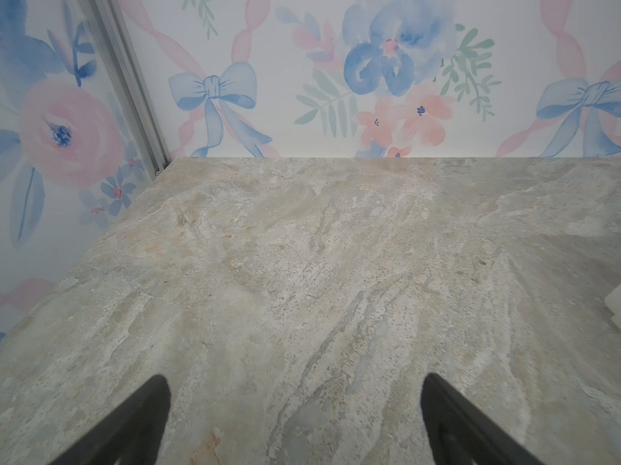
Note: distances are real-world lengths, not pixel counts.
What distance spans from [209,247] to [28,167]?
0.688 ft

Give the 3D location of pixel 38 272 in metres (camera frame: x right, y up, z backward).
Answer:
(-0.299, -0.041, -0.270)

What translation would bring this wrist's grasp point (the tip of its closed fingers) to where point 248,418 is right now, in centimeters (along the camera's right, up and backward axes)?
(-3.4, -5.7, -6.4)

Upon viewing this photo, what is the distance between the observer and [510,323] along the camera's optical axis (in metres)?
0.20

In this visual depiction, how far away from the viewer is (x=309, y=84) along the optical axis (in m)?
0.38

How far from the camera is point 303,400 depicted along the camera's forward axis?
0.545ft

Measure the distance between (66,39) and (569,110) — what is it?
0.67 meters

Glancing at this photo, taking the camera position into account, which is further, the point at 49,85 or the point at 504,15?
the point at 504,15

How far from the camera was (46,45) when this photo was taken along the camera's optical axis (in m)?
0.28

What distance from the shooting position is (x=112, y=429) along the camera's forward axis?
0.06 metres

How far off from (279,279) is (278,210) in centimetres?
10.3

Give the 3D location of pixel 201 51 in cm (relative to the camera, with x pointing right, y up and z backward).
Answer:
(-15.6, 24.2, -36.5)

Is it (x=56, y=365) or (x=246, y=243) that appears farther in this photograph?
(x=246, y=243)

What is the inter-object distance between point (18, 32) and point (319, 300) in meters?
0.39

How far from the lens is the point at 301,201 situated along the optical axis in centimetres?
33.0

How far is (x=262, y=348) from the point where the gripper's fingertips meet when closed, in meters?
0.10

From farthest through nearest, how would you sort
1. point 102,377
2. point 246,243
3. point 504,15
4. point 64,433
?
point 504,15, point 246,243, point 102,377, point 64,433

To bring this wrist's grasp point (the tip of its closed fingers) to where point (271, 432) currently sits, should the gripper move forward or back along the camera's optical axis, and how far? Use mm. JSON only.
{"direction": "forward", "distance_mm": 59}

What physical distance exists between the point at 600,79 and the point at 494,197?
236mm

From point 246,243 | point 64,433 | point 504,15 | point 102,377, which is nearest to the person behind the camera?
point 64,433

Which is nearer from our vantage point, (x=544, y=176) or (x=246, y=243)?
(x=246, y=243)

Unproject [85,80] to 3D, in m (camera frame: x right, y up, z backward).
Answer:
(-0.291, 0.184, -0.322)

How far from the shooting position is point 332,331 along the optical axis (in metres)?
0.20

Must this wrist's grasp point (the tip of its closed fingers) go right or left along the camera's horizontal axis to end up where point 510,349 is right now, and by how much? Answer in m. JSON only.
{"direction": "right", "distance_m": 0.144}

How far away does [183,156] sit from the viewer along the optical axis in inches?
17.29

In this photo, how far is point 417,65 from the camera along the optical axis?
0.37m

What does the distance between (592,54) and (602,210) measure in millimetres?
209
